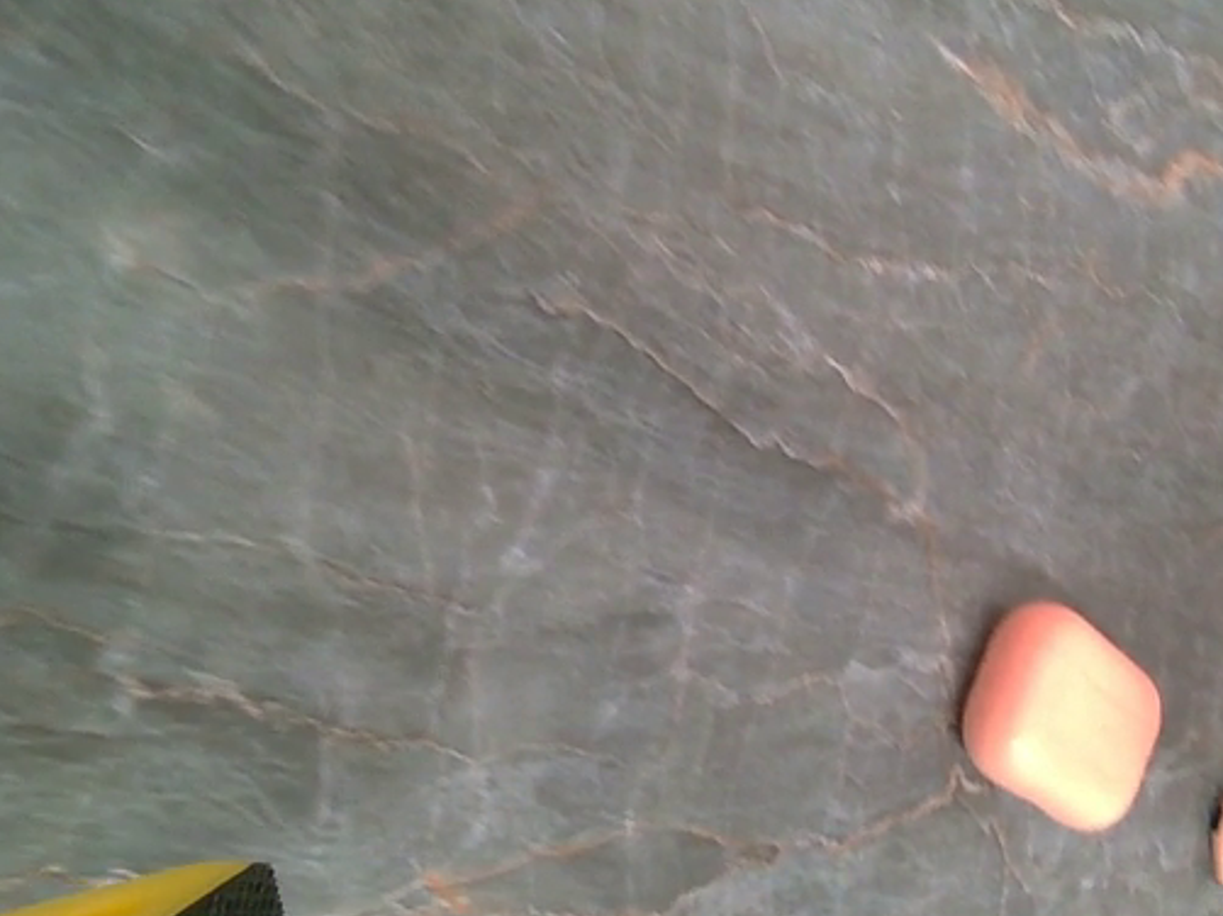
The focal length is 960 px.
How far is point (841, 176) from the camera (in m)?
0.198
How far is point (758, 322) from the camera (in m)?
0.188
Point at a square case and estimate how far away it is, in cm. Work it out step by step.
Pixel: (1060, 717)
Endpoints: (1015, 795), (1108, 640)
Size in the image = sqrt((1108 - 1015)^2 + (795 - 640)^2) = 181 px
Physical size ≈ 4.4 cm
Distance = focal length * physical size / size in the image = 960 * 4.4 / 181 = 23.3 cm
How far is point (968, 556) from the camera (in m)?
0.227
